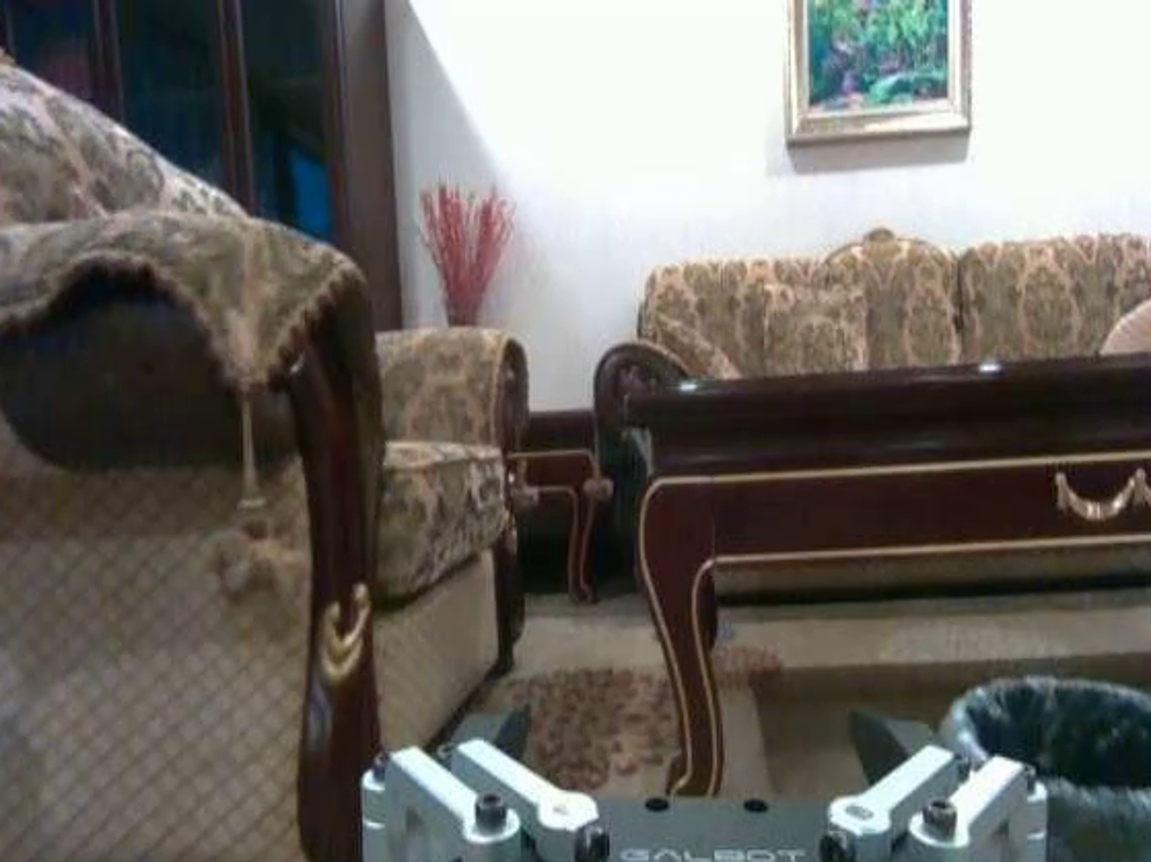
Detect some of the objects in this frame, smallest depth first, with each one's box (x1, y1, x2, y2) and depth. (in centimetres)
- brown patterned rug: [478, 644, 780, 792]; 134.3 cm
- dark wooden side table: [511, 409, 614, 603]; 220.1 cm
- framed painting: [787, 0, 970, 144]; 284.9 cm
- red decorative branches: [420, 183, 513, 325]; 286.8 cm

